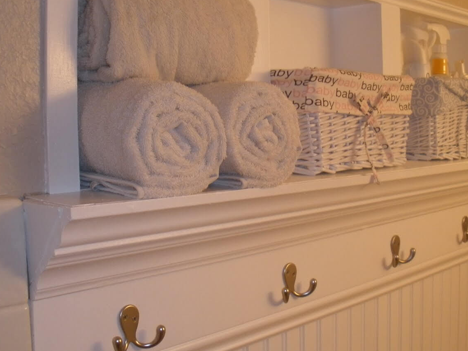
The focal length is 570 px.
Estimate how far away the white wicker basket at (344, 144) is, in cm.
88.5
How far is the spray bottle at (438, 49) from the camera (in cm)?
127.2
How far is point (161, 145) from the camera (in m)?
0.588
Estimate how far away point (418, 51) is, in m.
1.277
